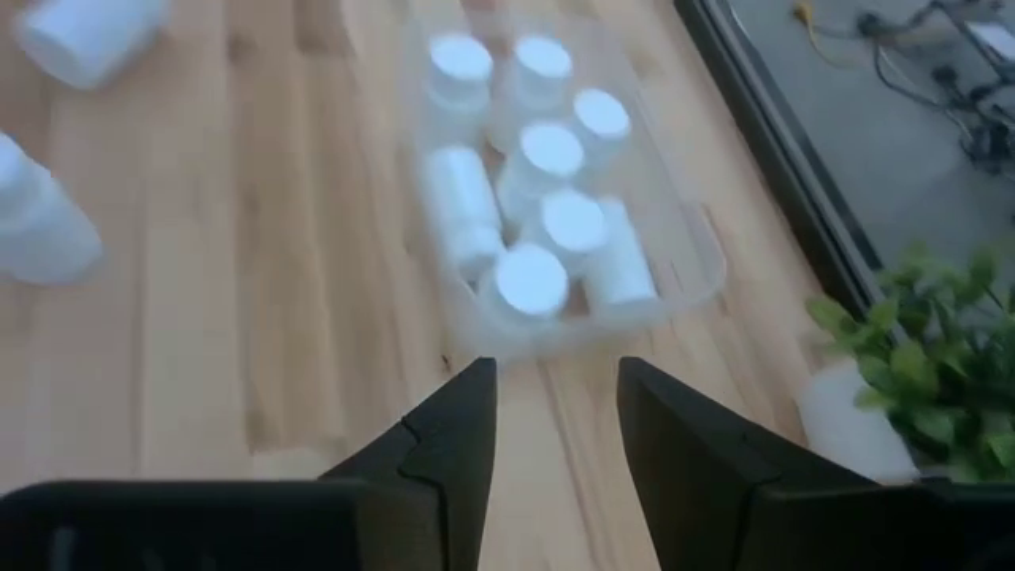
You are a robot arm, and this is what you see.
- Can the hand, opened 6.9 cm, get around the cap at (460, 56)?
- yes
